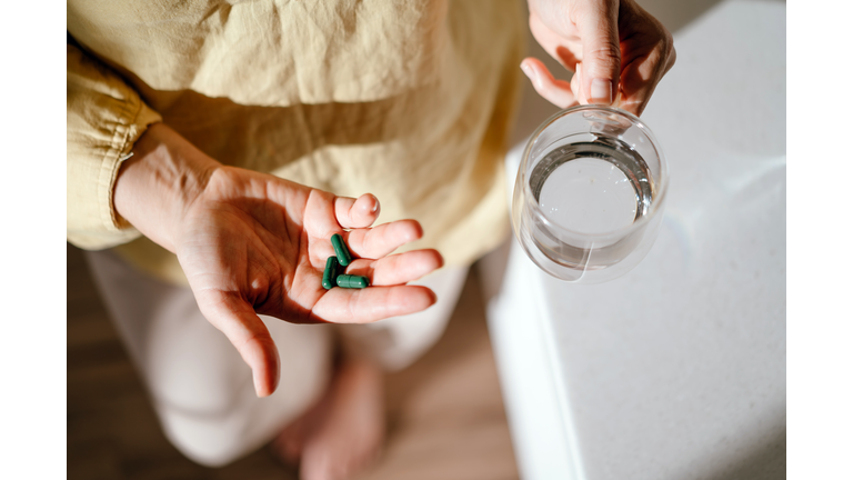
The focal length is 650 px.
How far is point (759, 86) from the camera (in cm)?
52.0
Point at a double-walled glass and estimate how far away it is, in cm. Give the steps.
Location: (590, 195)
Edge pixels: (570, 281), (610, 108)
Span in pixels = sqrt((610 - 570)^2 + (281 - 108)^2) = 178 px
True span ≈ 10.0 cm
Depth = focal length * true span / span in pixels = 650 * 10.0 / 178 = 36.5 cm
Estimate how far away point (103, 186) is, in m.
0.385
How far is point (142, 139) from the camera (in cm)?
39.7
